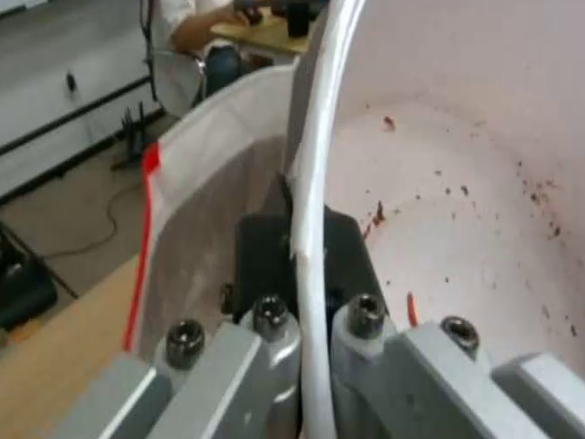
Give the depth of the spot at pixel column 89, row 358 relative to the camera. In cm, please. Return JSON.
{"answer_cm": 50}
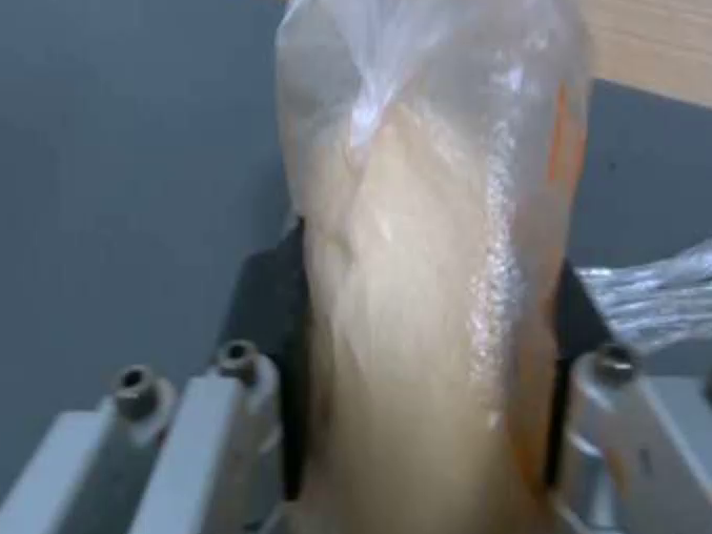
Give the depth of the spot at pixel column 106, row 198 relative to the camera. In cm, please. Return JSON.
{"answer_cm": 16}
